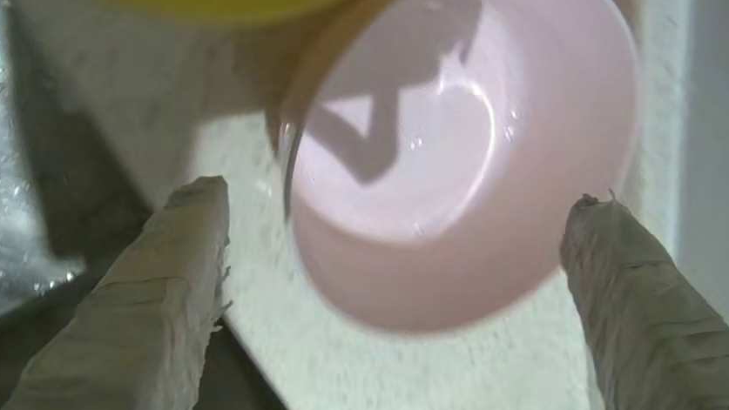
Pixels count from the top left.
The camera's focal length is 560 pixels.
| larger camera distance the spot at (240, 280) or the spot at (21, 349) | the spot at (21, 349) |
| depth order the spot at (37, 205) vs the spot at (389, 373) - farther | the spot at (37, 205) |
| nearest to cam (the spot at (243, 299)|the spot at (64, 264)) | the spot at (243, 299) |
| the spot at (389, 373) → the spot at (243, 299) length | 8.9 centimeters |
